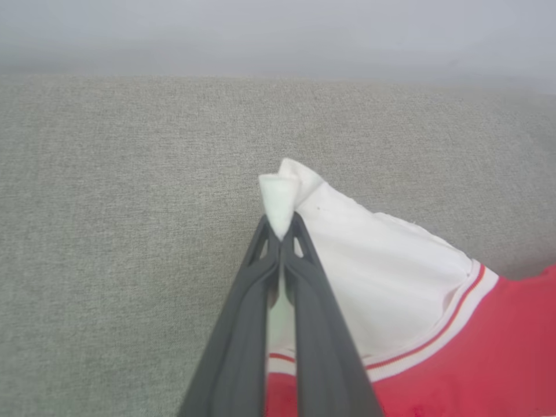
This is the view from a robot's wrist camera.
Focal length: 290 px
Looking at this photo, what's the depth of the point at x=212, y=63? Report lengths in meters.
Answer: 0.411
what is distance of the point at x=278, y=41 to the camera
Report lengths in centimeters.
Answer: 39.4
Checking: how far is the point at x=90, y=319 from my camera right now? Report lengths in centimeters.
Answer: 17.4
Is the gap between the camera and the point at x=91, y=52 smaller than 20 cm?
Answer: no
